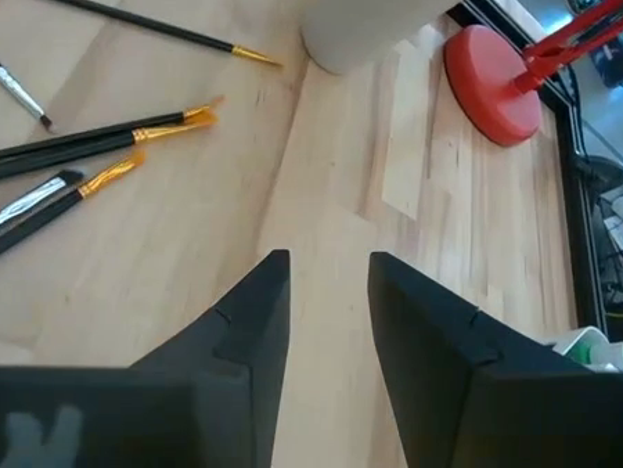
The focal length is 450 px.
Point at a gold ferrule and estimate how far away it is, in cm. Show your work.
Pixel: (129, 164)
Edge pixels: (81, 193), (145, 154)
Span in pixels = √((145 - 81)² + (193 - 154)²) = 75 px
Physical span ≈ 4.2 cm
Depth = focal length · physical span / span in pixels = 450 · 4.2 / 75 = 25.2 cm
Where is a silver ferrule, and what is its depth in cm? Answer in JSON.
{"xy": [13, 86], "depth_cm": 22.7}
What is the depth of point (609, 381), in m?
0.037
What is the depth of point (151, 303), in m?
0.235
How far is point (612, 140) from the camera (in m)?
3.296
